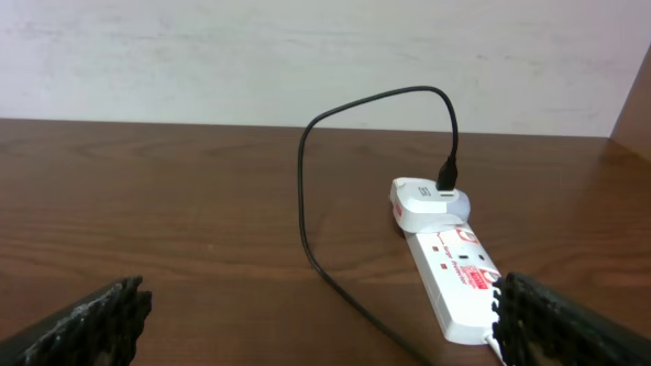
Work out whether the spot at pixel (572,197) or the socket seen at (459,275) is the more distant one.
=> Of the spot at pixel (572,197) and the socket seen at (459,275), the more distant from the viewpoint is the spot at pixel (572,197).
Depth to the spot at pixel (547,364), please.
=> The camera is separated from the spot at pixel (547,364) by 77 mm.
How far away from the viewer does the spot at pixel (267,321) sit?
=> The distance from the camera to the spot at pixel (267,321) is 283 mm.
